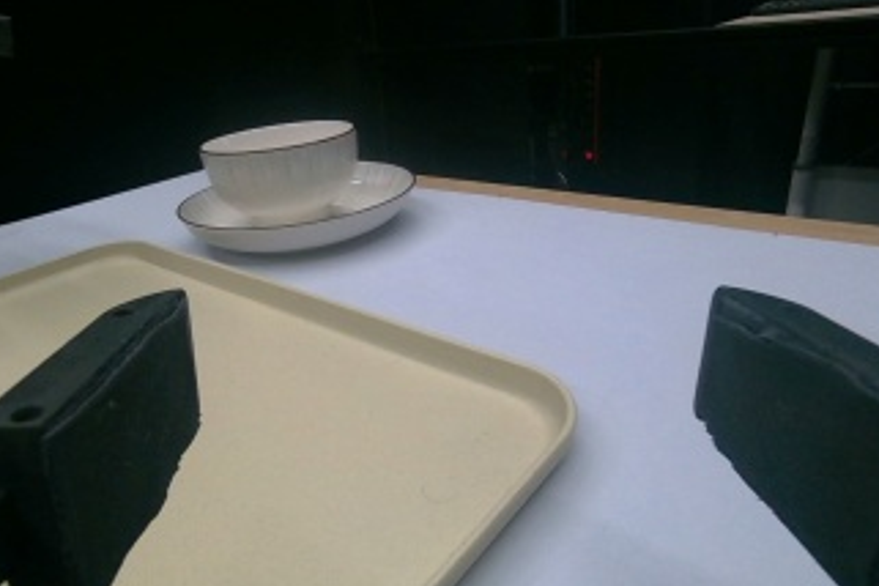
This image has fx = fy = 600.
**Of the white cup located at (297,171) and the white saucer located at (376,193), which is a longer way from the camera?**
The white saucer.

